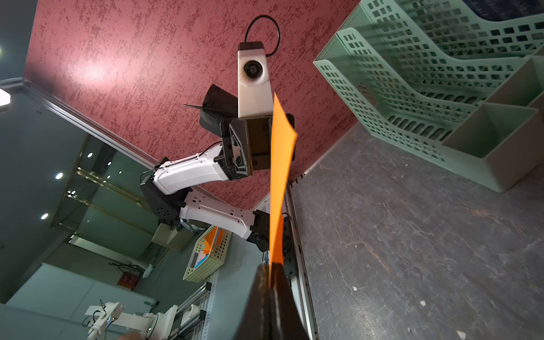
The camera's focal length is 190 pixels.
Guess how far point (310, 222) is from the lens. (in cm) 58.9
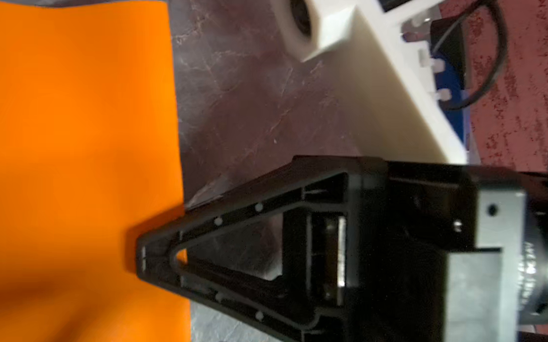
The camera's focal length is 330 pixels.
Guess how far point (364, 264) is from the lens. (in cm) 11.7
